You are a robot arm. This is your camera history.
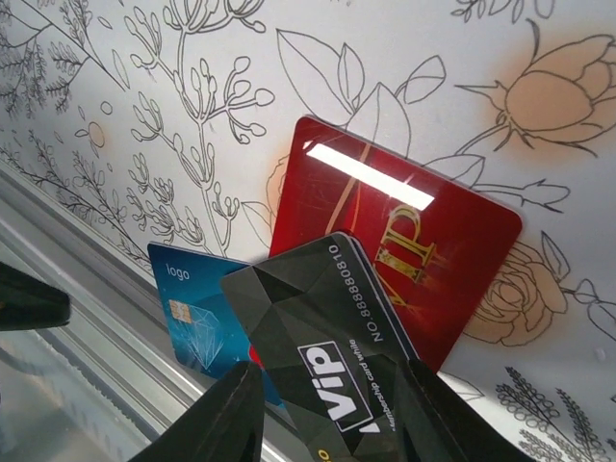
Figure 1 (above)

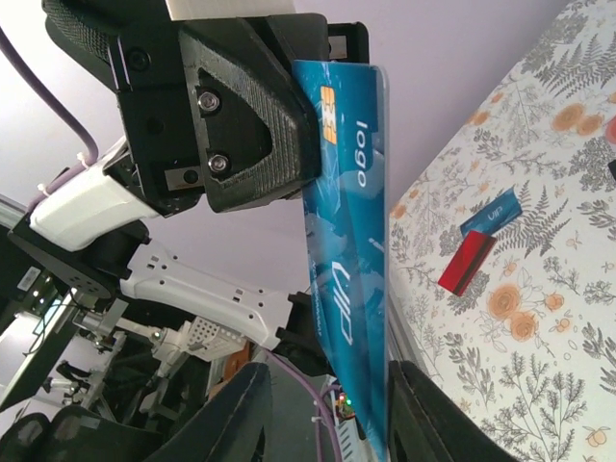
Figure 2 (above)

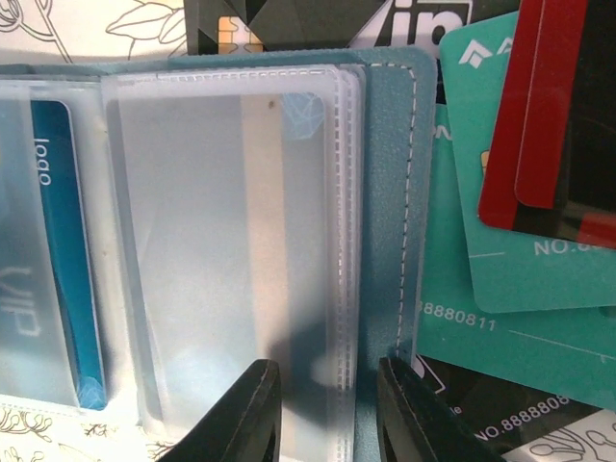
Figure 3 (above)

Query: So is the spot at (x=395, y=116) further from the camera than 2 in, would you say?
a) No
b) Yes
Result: b)
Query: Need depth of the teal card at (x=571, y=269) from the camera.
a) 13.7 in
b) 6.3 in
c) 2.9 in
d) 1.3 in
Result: c)
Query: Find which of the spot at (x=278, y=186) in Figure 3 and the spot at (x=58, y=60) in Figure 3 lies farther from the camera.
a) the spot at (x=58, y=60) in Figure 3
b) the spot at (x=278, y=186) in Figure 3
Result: a)
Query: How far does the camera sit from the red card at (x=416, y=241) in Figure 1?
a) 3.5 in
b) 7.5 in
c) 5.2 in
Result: a)
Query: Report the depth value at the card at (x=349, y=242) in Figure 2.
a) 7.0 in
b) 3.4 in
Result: b)
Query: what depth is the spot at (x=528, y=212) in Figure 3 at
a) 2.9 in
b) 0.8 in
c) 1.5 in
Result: a)
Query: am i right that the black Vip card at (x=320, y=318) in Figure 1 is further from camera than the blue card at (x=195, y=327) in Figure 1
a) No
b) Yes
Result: a)
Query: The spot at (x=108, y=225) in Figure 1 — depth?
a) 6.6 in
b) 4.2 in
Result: a)
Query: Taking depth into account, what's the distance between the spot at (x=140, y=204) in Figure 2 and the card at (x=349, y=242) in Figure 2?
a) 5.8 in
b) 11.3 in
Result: b)
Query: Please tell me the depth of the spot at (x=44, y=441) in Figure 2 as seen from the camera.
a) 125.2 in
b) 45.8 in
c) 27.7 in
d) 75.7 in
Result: d)
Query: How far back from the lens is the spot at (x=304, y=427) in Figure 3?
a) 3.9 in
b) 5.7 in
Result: a)
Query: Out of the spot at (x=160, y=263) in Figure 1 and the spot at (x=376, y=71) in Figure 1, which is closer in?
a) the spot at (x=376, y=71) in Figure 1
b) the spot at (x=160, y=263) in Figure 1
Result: a)
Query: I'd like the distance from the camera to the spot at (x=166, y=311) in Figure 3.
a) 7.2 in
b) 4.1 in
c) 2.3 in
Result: b)
